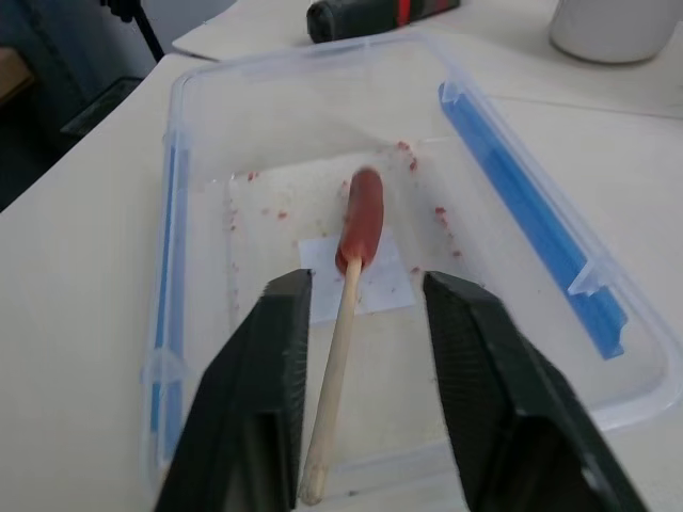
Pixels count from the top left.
**what is distance between the skewered sausage at (361, 219) and the point at (370, 332)
I need it in cm. A rough figure will do.**
about 5 centimeters

**How far is the point at (227, 306) from the point at (285, 220) (cm)? A rough figure will do.**
about 6 centimeters

**whats closer to the camera the point at (285, 220) or the skewered sausage at (361, 219)**
the skewered sausage at (361, 219)

**Distance of the point at (224, 351) from the lens (cm)? A rough figure will do.**
about 7 centimeters

**What's farther from the viewpoint: the point at (370, 332) or the point at (371, 138)?**
the point at (371, 138)

**Report the depth value at the point at (477, 276). I need it in cm. A rough figure will do.**
about 21 centimeters

